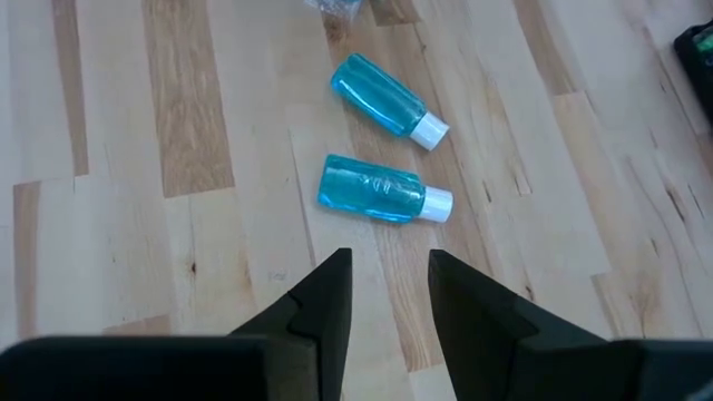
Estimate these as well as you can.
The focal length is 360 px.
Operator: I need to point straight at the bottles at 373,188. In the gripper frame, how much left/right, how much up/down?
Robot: 1mm right, 21mm down
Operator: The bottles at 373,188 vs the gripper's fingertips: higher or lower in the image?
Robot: higher
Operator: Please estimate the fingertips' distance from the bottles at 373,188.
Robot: 135mm
